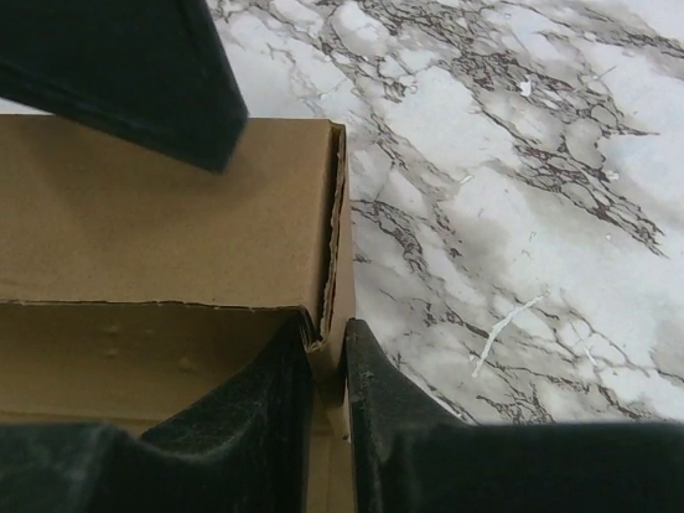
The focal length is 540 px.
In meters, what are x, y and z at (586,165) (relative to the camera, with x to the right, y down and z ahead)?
(0.101, -0.037, 0.220)

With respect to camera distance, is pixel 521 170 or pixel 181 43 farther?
pixel 521 170

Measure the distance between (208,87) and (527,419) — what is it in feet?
0.477

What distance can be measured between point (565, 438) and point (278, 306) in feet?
0.220

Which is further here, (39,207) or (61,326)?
(61,326)

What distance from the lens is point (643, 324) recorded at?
189 mm

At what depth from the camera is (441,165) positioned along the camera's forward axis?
8.77 inches

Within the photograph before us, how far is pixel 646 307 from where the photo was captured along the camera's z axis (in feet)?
0.629

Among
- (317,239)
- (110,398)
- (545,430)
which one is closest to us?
(545,430)

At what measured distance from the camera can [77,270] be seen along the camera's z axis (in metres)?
0.100

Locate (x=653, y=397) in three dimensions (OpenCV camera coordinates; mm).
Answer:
(105, 47, 178)

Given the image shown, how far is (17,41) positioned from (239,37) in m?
0.202

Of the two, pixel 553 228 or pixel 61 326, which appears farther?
pixel 553 228

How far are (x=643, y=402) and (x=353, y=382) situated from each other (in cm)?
13.0

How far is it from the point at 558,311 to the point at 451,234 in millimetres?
48

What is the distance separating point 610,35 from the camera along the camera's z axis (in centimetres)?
25.2

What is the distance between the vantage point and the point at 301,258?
0.324 ft

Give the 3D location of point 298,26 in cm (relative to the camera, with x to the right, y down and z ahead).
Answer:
(-2.1, -11.2, 26.2)

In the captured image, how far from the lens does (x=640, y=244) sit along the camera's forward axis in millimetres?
203

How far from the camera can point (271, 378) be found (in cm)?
9.8

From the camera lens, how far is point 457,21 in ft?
0.852

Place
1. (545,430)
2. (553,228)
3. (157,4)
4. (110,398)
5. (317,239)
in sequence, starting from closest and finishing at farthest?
1. (545,430)
2. (157,4)
3. (317,239)
4. (110,398)
5. (553,228)

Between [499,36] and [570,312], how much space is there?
0.139m
